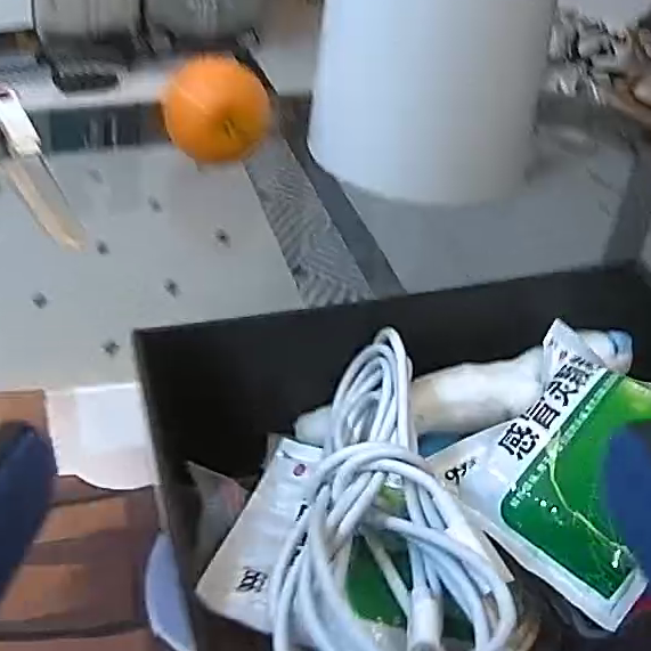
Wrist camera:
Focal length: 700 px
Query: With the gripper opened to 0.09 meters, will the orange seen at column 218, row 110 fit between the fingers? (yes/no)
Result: yes
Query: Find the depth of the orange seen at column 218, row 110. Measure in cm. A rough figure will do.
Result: That's 39 centimeters.
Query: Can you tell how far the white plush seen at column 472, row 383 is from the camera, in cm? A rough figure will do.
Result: Approximately 19 centimeters.
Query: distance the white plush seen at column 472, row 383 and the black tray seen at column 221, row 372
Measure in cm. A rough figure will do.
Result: roughly 7 centimeters
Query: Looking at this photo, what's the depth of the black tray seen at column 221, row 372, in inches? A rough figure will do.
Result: Roughly 8 inches.
